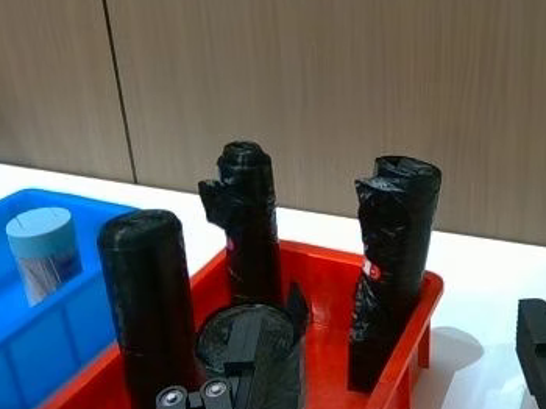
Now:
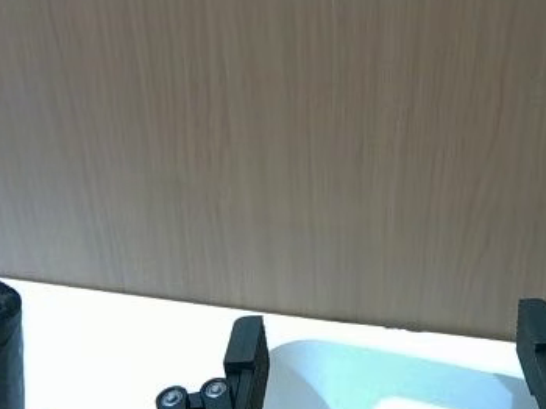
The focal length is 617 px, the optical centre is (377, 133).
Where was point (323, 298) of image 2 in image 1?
out of view
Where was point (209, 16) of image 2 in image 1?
[501, 8]
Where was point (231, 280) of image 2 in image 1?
[485, 217]
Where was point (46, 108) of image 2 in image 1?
[362, 77]
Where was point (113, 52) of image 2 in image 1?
[422, 34]
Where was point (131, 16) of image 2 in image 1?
[441, 8]
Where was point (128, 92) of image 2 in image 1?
[429, 65]
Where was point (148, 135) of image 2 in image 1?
[439, 98]
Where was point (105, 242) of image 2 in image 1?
hidden
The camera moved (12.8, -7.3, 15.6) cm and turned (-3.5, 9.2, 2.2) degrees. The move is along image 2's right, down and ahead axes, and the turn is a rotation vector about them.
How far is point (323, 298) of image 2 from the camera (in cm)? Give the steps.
Same point in image 1: out of view, so can't triangulate
Estimated depth ≈ 49.0 cm
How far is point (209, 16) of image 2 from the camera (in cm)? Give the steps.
Same point in image 1: (501, 8)
Lens distortion: small
Corrected for the turn = (501, 8) rotated by (3.5, -9.2, -2.2) degrees = (396, -32)
Parallax in x = 396 - 209 = 187 px
Pixels from centre = 396 - 377 = 19 px
Depth = (focal length * move right - pixels from centre * move ahead) / parallax = (617 * 12.8 - 19 * 15.6) / 187 = (7897.6 - 296.4) / 187 = 7601.2 / 187 = 40.6 cm
